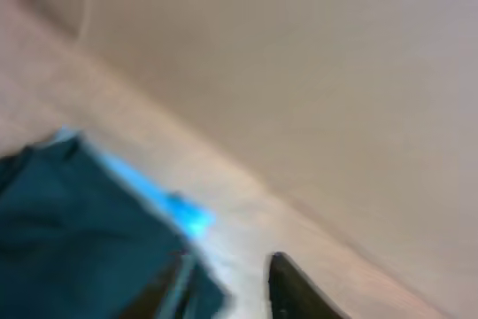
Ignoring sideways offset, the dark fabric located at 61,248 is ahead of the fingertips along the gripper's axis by 117 mm.
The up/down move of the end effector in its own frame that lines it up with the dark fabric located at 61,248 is 105 mm down.
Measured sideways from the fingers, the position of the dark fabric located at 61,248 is 148 mm to the left.
